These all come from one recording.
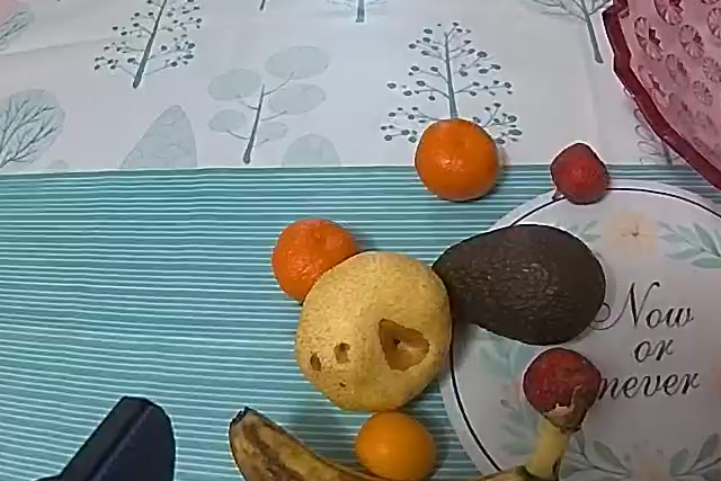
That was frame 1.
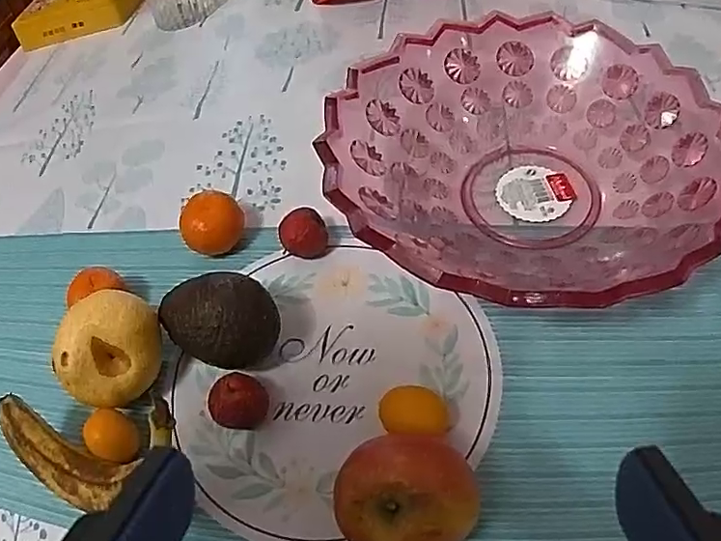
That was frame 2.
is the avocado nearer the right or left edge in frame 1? right
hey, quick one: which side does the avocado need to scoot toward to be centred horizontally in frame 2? right
